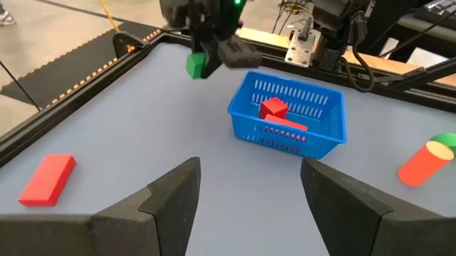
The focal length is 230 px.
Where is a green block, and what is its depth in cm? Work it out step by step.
Location: (195, 57)
Edges: (193, 78), (196, 53)
Size in pixels = √((196 − 193)² + (78 − 53)²) = 25 px
True size ≈ 3.9 cm
Distance = focal length × true size ÷ size in pixels = 230 × 3.9 ÷ 25 = 35.9 cm
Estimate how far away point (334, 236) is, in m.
0.079
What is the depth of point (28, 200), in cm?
24.6
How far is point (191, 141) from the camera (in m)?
0.337
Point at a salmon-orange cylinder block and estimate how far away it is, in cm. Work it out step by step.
Location: (434, 155)
Edges: (416, 153), (432, 173)
Size in pixels = √((432 − 416)² + (173 − 153)²) = 26 px
True size ≈ 3.1 cm
Distance = focal length × true size ÷ size in pixels = 230 × 3.1 ÷ 26 = 27.4 cm
